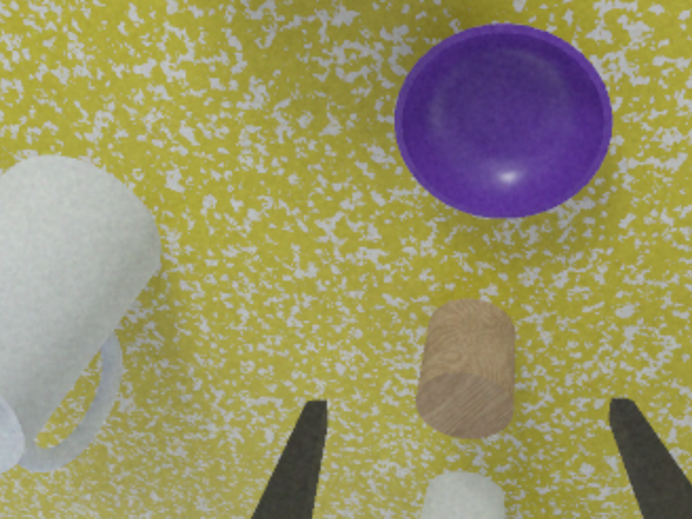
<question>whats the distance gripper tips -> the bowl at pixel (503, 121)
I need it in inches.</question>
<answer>~5.7 in.</answer>
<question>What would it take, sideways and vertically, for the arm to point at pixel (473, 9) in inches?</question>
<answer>0.4 in to the right; 2.9 in up.</answer>
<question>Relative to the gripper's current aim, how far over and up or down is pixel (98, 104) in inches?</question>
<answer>6.1 in to the left; 1.1 in up.</answer>
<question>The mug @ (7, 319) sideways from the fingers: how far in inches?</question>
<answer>6.4 in to the left.</answer>
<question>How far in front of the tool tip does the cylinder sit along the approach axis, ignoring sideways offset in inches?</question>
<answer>~4.7 in.</answer>
